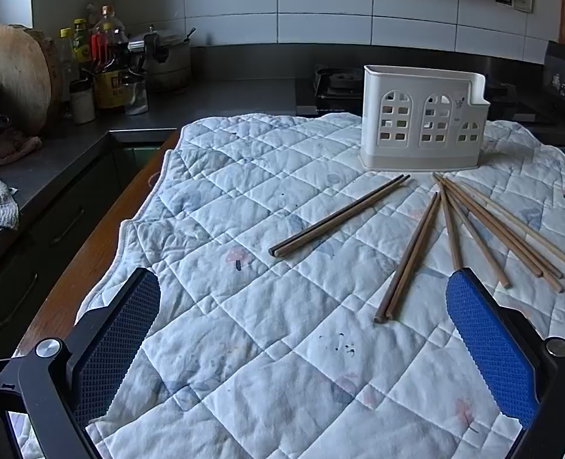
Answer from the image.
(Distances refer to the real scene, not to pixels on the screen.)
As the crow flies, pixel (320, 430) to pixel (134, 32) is 1.322 m.
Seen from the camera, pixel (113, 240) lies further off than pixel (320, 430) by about 0.183 m.
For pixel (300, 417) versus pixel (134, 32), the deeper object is pixel (134, 32).
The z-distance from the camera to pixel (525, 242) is 0.339 m.
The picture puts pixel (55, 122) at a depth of 0.806 m.
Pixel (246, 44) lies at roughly 1.088 m from the camera.
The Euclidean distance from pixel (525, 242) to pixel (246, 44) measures 1.065 m.
